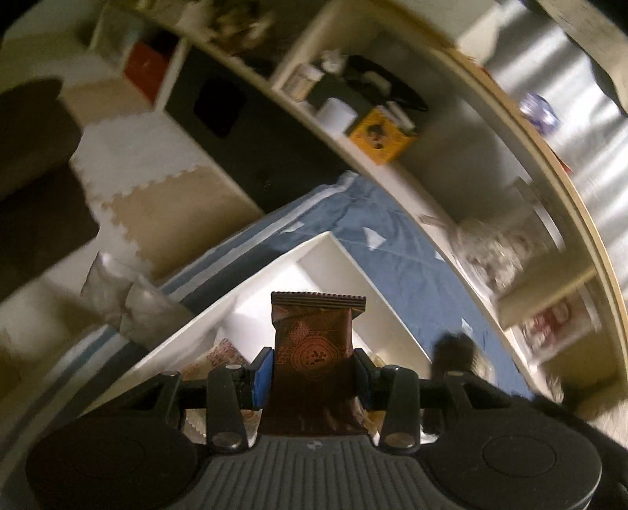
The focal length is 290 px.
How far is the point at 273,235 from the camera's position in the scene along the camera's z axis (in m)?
0.303

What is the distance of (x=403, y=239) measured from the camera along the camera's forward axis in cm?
43.4

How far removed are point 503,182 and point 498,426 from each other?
781mm

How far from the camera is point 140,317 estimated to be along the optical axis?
0.185m

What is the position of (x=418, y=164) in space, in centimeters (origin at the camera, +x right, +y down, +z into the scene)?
(28.3, -32.8, 69.9)

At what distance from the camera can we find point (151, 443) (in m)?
0.053

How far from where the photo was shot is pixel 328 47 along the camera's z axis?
18.54 inches

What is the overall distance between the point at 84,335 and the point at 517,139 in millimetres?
616

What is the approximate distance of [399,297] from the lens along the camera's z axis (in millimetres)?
361

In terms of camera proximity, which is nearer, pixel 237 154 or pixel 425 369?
pixel 425 369

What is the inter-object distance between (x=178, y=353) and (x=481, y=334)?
1.580 feet

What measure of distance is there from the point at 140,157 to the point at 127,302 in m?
0.563

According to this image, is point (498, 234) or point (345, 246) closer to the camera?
point (345, 246)

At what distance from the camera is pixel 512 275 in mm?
499

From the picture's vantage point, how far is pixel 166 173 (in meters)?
0.584

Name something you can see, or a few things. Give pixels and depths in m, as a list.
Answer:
- blue cloth (392, 220): 0.446 m
- white tray (334, 255): 0.260 m
- brown packet (312, 337): 0.142 m

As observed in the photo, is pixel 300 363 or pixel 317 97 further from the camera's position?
pixel 317 97

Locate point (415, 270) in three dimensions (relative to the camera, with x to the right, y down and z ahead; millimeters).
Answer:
(152, -25, 414)
